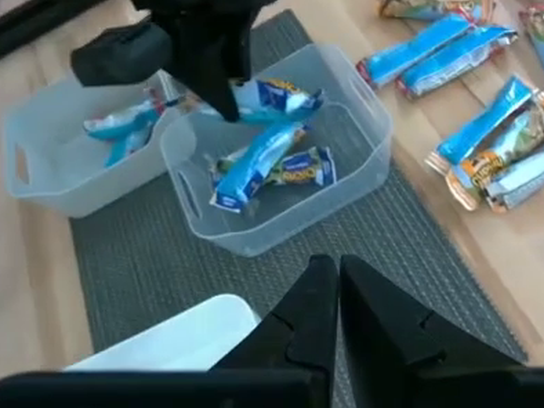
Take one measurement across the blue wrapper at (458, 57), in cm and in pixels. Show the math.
Actual size ≈ 12.2 cm
Edges: (400, 89), (509, 29)
Apparent size = √((509 − 400)² + (89 − 29)²) = 124 px
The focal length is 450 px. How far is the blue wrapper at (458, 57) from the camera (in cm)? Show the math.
Distance from the camera = focal length × actual size / apparent size = 450 × 12.2 / 124 = 44.3 cm
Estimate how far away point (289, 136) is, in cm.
45.9
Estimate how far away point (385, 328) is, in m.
0.070
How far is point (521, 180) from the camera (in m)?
0.386
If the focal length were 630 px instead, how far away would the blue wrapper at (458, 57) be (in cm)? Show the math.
Distance from the camera = focal length × actual size / apparent size = 630 × 12.2 / 124 = 62.0 cm
